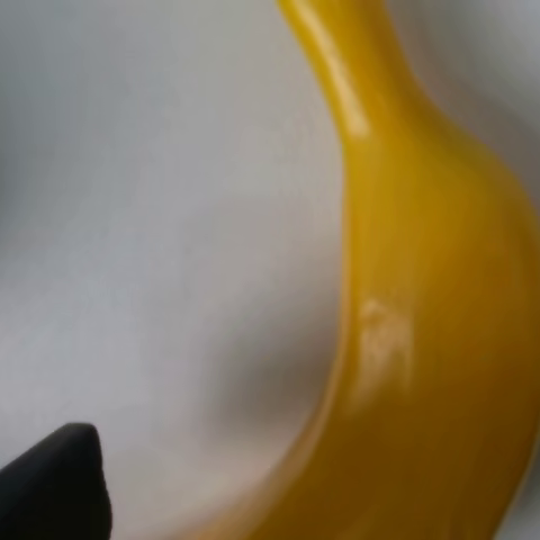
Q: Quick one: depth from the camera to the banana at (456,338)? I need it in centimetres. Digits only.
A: 11.2
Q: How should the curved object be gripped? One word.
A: Gently
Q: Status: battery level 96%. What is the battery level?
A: The battery level is 96%.
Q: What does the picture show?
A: A blurry close-up of a smooth, curved, shiny object that looks like a banana, against a pale background, with a dark gripper tip at the lower left.
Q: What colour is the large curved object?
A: It is yellow.
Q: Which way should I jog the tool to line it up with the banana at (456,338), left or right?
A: right
